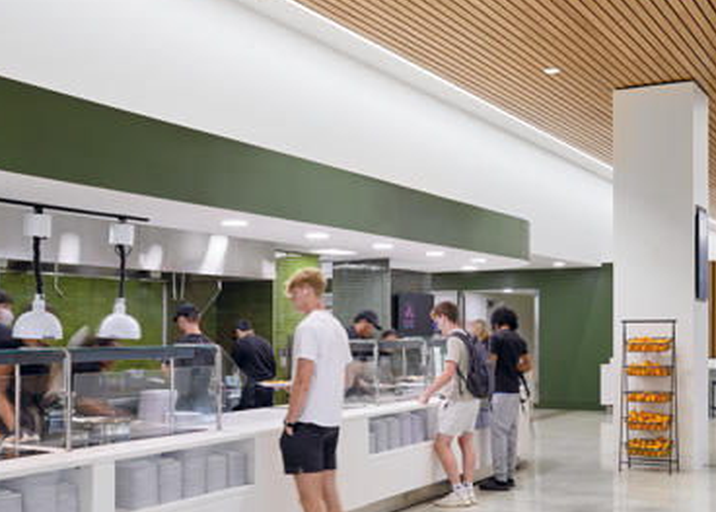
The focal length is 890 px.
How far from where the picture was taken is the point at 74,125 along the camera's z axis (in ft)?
15.9

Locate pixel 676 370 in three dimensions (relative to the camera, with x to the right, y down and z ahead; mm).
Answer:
(3156, 1137, 8642)

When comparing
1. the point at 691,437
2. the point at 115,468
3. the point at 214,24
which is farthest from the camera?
the point at 691,437

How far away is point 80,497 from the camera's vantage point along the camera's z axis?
4.20 m

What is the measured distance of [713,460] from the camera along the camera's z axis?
9.34 meters

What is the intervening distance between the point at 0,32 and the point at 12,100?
0.91m

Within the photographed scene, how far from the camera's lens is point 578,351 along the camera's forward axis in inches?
595

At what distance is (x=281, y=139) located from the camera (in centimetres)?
748

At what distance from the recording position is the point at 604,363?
49.0 ft

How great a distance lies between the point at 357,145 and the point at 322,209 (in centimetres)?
179

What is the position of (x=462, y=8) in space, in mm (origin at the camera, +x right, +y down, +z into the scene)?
(808, -1898, 7012)

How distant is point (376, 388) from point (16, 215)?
9.18 ft

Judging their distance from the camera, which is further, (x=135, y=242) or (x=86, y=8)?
(x=135, y=242)

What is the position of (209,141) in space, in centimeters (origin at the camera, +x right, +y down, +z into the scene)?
(-95, -73, 579)

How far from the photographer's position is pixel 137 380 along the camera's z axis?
469cm

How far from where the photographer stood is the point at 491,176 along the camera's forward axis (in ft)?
37.4

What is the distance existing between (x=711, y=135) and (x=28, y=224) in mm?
8875

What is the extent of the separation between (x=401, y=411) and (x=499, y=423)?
1335 mm

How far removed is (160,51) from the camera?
633 cm

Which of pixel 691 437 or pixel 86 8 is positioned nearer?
pixel 86 8

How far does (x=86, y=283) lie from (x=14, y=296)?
124 cm

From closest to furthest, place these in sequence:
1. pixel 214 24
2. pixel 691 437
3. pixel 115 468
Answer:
pixel 115 468 < pixel 214 24 < pixel 691 437

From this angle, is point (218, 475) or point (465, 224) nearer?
point (218, 475)
